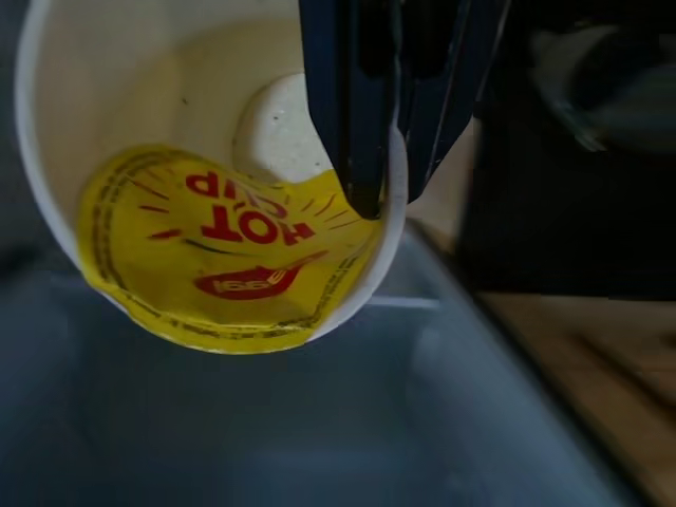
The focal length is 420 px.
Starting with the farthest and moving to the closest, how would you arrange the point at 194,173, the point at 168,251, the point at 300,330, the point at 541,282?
1. the point at 541,282
2. the point at 194,173
3. the point at 168,251
4. the point at 300,330

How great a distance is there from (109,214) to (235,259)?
3.4 cm

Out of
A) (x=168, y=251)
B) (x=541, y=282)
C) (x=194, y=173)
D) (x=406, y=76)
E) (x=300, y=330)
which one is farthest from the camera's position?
(x=541, y=282)

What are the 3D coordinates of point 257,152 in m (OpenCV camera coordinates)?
(-0.035, -0.048, 0.182)

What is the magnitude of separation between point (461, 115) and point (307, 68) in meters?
0.028

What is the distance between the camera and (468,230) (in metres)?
0.831

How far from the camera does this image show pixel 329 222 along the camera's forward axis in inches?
5.53

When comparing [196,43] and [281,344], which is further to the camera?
[196,43]

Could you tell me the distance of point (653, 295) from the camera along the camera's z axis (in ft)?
3.085

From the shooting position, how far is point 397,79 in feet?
0.218

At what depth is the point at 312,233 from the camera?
137mm

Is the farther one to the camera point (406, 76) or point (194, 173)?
point (194, 173)

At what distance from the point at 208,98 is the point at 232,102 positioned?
0.034ft

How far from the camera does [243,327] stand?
0.088 metres

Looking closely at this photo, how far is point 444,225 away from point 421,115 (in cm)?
78.2

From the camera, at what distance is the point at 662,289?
939mm

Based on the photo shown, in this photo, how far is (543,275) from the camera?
885 mm

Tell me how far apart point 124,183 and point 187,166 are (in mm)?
26

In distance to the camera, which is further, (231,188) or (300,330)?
(231,188)

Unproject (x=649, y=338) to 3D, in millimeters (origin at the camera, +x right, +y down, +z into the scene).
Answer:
(750, 182, 980)

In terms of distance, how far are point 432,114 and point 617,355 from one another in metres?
1.155

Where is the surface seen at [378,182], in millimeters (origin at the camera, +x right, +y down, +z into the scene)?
(9, -16, 84)

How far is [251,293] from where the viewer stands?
0.345 ft
